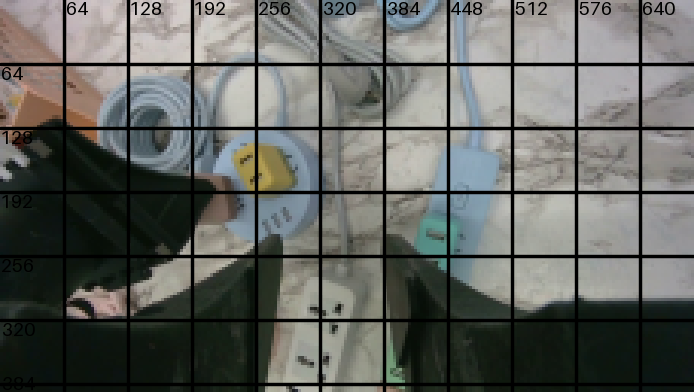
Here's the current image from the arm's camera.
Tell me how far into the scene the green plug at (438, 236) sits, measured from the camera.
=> 236 mm
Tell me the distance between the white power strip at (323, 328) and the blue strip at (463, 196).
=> 165 mm
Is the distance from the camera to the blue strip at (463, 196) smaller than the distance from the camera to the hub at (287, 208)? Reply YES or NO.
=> YES
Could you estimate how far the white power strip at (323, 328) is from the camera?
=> 313 mm
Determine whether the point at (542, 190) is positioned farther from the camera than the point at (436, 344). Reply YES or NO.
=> YES
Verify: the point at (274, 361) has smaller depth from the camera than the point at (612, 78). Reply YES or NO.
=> NO
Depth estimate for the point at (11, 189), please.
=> 180 mm
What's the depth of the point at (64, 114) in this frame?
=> 388 mm
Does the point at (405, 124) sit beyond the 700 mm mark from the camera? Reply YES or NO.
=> NO
